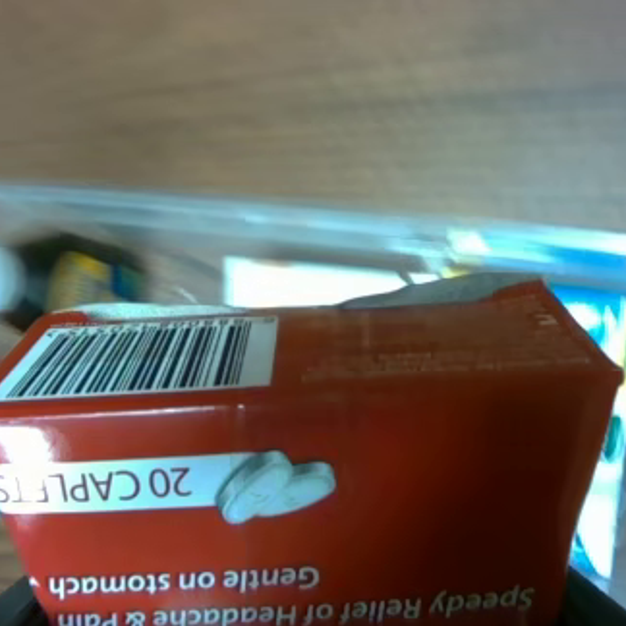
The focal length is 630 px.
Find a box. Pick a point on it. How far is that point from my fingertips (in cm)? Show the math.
Where the fingertips would meet: at (300, 575), depth ≈ 9.5 cm
Box: at (288, 480), depth ≈ 6.0 cm
Ahead = object depth - fingertip depth = 6.0 - 9.5 = -3.5 cm
Right of the fingertips ≈ -0.1 cm
Down from the fingertips ≈ -2.2 cm
Distance = √(ahead² + right² + down²) = √((-3.5)² + (-0.1)² + (-2.2)²) = 4.1 cm
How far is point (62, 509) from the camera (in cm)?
6.2
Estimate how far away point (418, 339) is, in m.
0.064
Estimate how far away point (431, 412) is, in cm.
5.7
